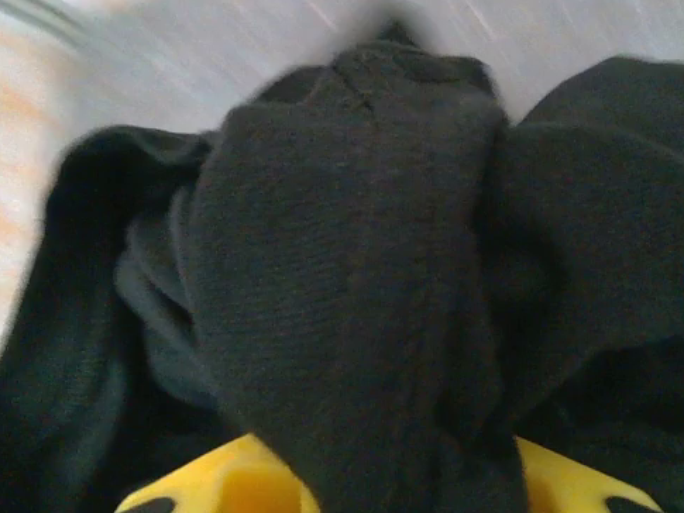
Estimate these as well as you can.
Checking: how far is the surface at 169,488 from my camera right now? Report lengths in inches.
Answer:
about 3 in
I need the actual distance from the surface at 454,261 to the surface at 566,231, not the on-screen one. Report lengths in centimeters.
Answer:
about 2 cm
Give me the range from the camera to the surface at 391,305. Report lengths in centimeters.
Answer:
about 6 cm
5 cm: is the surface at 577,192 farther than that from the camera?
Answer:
yes
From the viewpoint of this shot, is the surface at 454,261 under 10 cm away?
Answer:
yes
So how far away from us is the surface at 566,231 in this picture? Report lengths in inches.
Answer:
about 3 in
